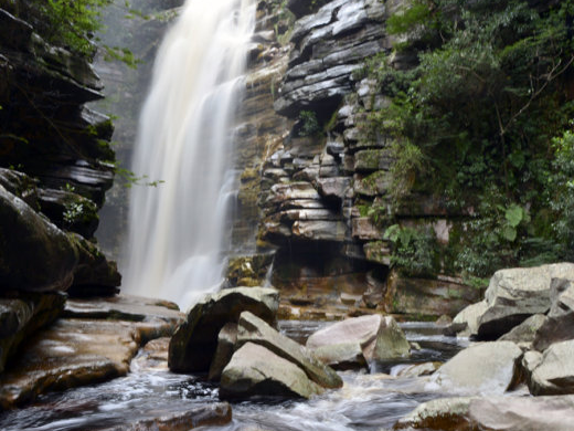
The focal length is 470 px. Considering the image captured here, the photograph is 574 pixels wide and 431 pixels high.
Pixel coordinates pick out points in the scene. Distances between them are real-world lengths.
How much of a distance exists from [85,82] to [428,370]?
9316 millimetres

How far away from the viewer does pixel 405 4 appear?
17725 millimetres

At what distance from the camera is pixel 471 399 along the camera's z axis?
14.6 feet

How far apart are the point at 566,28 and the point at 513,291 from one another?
372 inches

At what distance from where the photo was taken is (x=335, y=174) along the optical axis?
1780 centimetres

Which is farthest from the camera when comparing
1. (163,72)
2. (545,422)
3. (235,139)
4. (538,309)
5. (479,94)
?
(163,72)

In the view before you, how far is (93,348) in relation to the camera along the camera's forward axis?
6.63 meters

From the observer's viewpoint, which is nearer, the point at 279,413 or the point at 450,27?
the point at 279,413

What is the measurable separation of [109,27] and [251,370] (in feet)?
128

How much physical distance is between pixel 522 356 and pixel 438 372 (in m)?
1.02

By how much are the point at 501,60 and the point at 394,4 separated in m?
5.98

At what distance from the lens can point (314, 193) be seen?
18.3m

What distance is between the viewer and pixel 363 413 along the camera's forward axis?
5159mm

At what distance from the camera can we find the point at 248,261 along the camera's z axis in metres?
20.0

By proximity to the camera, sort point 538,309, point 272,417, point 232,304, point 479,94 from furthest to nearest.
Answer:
point 479,94, point 538,309, point 232,304, point 272,417

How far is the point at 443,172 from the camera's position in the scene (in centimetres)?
1533

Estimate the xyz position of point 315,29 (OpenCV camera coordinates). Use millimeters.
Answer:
(1226, -8152, 20348)

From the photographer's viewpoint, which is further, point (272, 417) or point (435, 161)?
point (435, 161)

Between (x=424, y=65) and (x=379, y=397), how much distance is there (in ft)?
42.1

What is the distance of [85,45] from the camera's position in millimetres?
8242

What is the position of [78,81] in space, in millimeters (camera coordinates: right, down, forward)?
(-4732, -3051, 10459)

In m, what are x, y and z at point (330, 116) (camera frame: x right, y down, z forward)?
(1.90, -4.33, 20.42)

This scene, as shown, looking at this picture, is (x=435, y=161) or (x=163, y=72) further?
(x=163, y=72)
